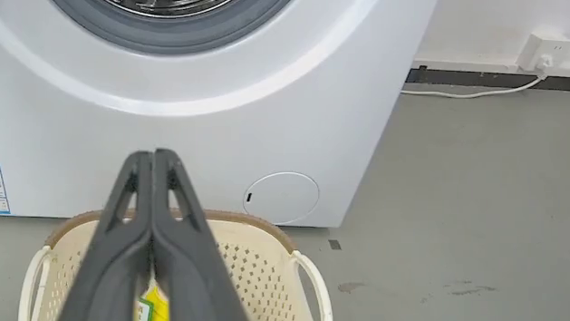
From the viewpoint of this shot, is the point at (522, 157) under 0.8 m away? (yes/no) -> no
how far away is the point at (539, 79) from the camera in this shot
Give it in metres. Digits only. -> 1.348
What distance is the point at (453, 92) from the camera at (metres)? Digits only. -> 1.309
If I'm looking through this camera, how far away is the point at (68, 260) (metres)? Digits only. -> 0.498
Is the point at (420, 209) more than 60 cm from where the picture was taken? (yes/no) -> yes
